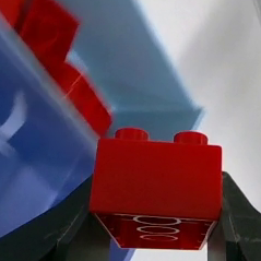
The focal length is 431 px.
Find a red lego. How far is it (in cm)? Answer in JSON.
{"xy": [156, 179], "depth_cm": 10.5}
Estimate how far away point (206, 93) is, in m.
0.413
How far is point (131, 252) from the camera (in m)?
0.217
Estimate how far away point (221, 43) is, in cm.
43.5
